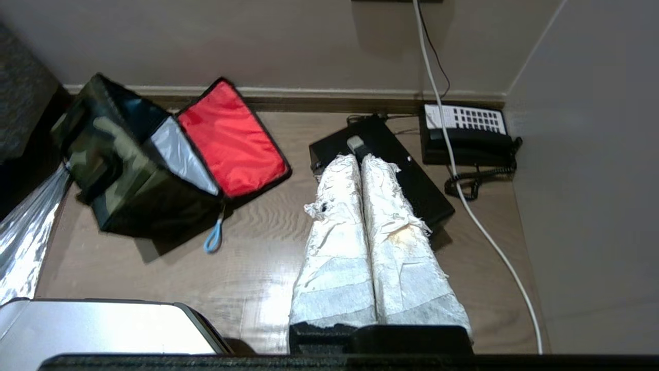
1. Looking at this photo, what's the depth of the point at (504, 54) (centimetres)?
71.6 cm.
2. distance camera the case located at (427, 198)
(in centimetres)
60.5 cm.
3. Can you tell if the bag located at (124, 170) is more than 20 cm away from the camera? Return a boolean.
True
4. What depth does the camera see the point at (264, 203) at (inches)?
30.6 in.
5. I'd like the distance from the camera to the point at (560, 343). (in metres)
0.583 m.
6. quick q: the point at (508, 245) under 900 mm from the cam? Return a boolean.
True
